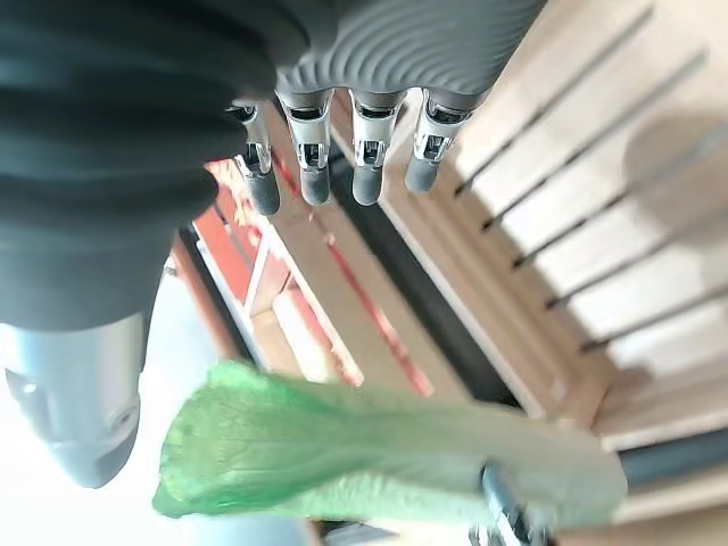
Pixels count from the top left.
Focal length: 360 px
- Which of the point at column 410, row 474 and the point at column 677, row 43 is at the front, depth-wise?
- The point at column 410, row 474, I think.
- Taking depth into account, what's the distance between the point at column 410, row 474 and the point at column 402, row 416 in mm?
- About 18 mm apart.
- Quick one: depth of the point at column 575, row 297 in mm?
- Around 540 mm.
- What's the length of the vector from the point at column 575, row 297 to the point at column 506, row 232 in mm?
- It's about 143 mm.
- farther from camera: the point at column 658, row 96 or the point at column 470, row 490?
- The farther one is the point at column 658, row 96.
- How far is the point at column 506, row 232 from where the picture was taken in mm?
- About 598 mm.
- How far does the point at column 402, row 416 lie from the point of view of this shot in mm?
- The depth is 123 mm.
